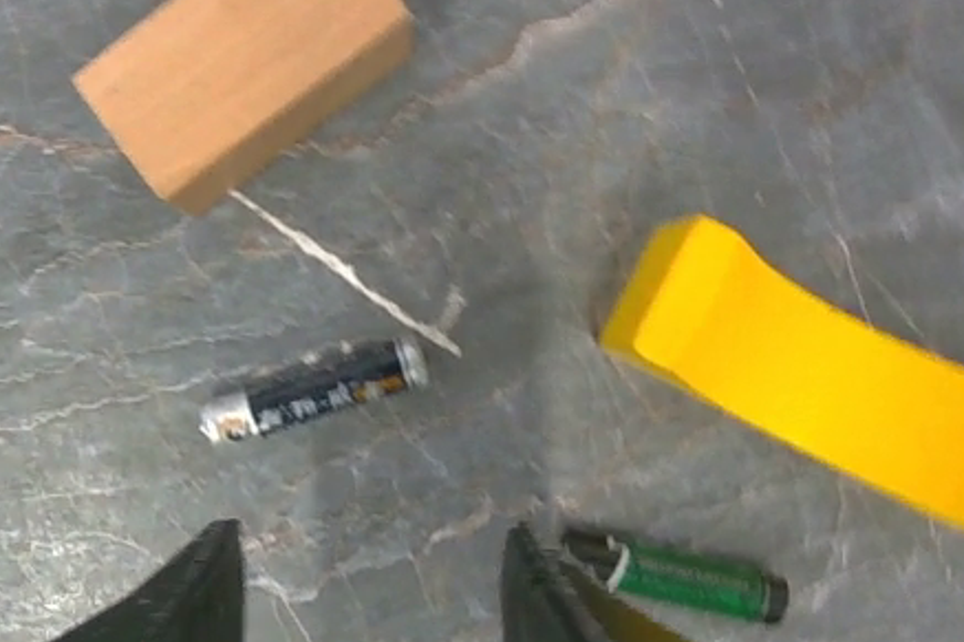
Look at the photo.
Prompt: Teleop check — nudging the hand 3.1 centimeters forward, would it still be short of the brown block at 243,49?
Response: yep

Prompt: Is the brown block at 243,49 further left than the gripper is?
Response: yep

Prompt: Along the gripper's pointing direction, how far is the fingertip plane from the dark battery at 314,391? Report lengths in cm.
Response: 3.3 centimeters

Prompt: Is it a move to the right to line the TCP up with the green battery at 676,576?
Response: yep

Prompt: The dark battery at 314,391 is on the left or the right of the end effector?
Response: left

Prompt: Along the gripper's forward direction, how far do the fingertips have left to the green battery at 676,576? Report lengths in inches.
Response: 0.4 inches

